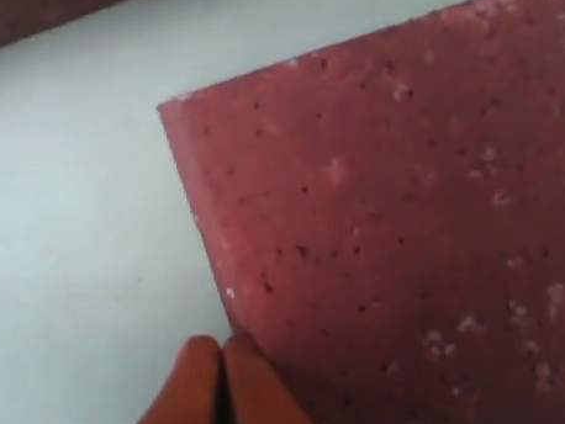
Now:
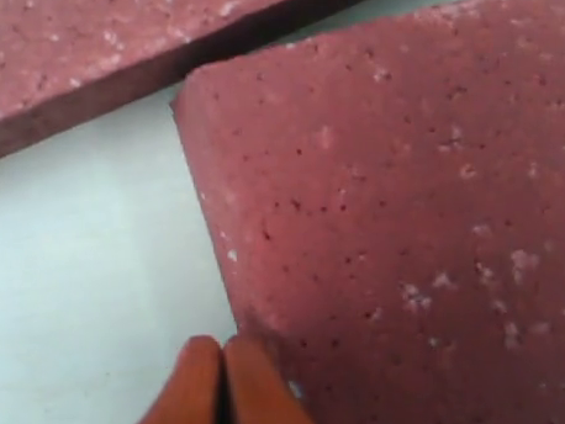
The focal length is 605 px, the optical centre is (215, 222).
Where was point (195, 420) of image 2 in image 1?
on the gripper
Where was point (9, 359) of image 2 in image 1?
[28, 261]
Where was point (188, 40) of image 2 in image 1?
out of view
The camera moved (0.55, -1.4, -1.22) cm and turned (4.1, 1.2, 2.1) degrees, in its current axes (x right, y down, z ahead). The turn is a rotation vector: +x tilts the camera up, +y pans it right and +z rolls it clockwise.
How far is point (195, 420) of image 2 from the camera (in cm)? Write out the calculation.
Match in image 1: it moves with the camera, so can't triangulate
Depth by eye ≈ 8.5 cm
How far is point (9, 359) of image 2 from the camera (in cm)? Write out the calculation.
Match in image 1: (28, 261)
Lens distortion: small
With the camera's turn undone = (28, 261) rotated by (-4.1, -1.2, -2.1) degrees = (15, 312)
Disparity in y = 312 − 359 = -47 px
Pixels from centre = 312 − 222 = 90 px
Depth = (focal length × move down − pixels from centre × move ahead) ÷ disparity = (605 × (-1.4) − 90 × (-1.22)) ÷ (-47) = (-847 − (-109.8)) ÷ (-47) = -737.2 ÷ (-47) = 15.7 cm
